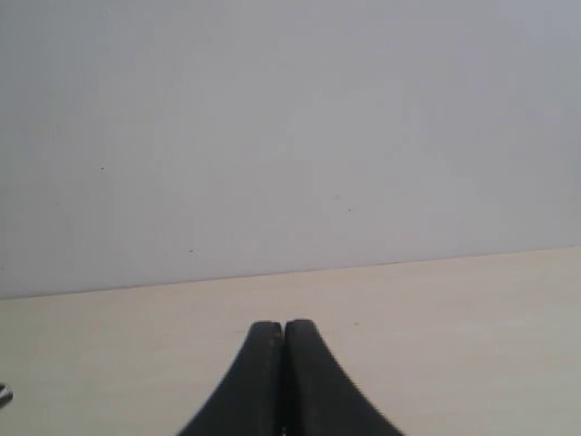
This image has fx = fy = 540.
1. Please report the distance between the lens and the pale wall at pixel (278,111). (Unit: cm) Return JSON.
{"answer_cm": 63.8}
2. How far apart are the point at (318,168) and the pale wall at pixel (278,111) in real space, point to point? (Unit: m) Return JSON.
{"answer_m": 0.084}
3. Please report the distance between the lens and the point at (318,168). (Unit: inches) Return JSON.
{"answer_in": 26.0}
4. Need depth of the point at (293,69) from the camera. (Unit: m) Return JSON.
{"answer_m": 0.627}
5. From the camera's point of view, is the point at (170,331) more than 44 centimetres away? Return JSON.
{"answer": true}
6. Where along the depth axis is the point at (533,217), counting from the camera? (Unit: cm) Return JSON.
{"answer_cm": 70.0}
